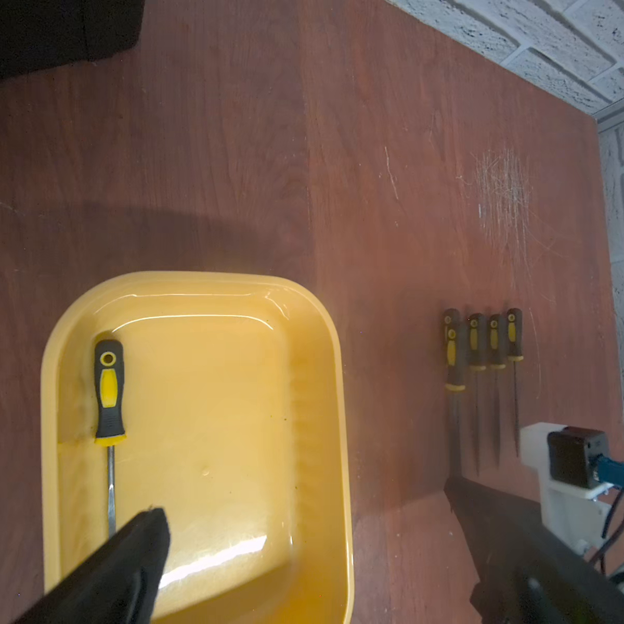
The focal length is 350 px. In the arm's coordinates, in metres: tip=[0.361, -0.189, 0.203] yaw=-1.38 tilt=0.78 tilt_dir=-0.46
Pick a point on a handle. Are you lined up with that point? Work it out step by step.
Handle: pixel (109, 356)
Spot straight below the gripper: (201, 425)
Error right in the image ≈ -0.060 m
Error up in the image ≈ 0.046 m
Image right, in the arm's axes = (cos(yaw), sin(yaw)) = (cos(-1.38), sin(-1.38)) = (0.190, -0.982)
Image up, in the arm's axes = (-sin(yaw), cos(yaw)) = (0.982, 0.190)
Move = error right * image right + error up * image up = -0.060 * (0.190, -0.982) + 0.046 * (0.982, 0.190) = (0.034, 0.068) m
Target = tip + move = (0.361, -0.189) + (0.034, 0.068) = (0.395, -0.121) m
Distance to move = sqrt(0.034^2 + 0.068^2) = 0.076 m
Lined up (within 0.02 m)? 0.076 >= 0.02, so no
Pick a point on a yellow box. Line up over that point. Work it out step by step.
Yellow box: pixel (231, 453)
Spot straight below the gripper: (201, 425)
Error right in the image ≈ 0.022 m
Error up in the image ≈ -0.022 m
Image right, in the arm's axes = (cos(yaw), sin(yaw)) = (cos(-1.38), sin(-1.38)) = (0.190, -0.982)
Image up, in the arm's axes = (-sin(yaw), cos(yaw)) = (0.982, 0.190)
Move = error right * image right + error up * image up = 0.022 * (0.190, -0.982) + (-0.022) * (0.982, 0.190) = (-0.017, -0.026) m
Target = tip + move = (0.361, -0.189) + (-0.017, -0.026) = (0.344, -0.215) m
Distance to move = sqrt((-0.017)^2 + (-0.026)^2) = 0.031 m
Lined up before moving (within 0.02 m)? 0.031 >= 0.02, so no
